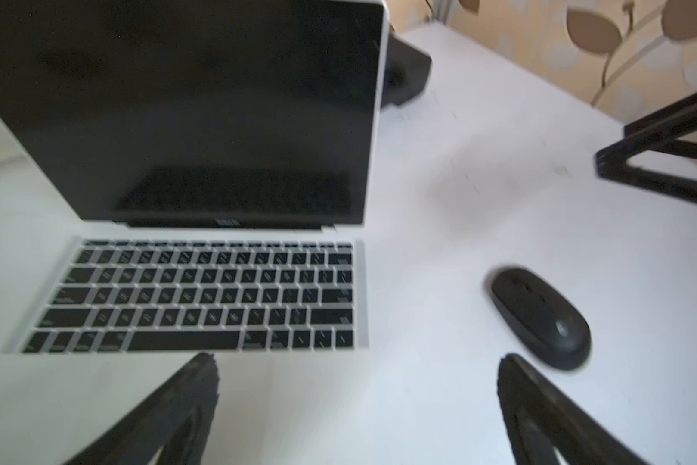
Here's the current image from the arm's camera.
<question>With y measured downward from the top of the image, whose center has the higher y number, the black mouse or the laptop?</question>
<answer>The black mouse.</answer>
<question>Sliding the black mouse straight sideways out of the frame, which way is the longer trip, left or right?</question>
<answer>Left.</answer>
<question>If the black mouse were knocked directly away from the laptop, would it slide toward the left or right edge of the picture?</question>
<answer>Right.</answer>
